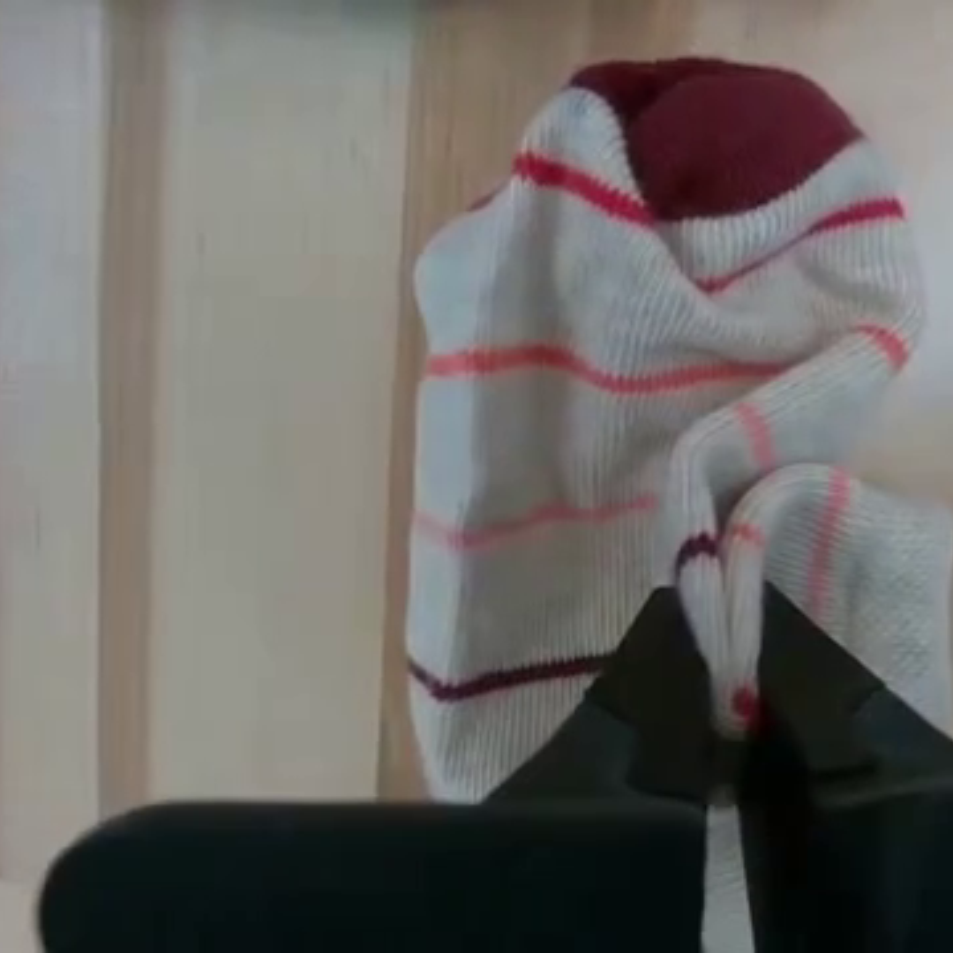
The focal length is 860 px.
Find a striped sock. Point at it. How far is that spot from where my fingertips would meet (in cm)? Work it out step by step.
Where the fingertips would meet: pixel (690, 628), depth ~ 10.9 cm
Striped sock: pixel (676, 308), depth ~ 10.8 cm
Ahead = object depth - fingertip depth = 10.8 - 10.9 = -0.1 cm
Right of the fingertips ~ -0.2 cm
Down from the fingertips ~ -4.0 cm
Straight-line distance = sqrt(ahead**2 + right**2 + down**2) = sqrt((-0.1)**2 + (-0.2)**2 + (-4.0)**2) = 4.0 cm
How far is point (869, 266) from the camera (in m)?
0.110
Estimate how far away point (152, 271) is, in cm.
12.1
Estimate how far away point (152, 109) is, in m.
0.119
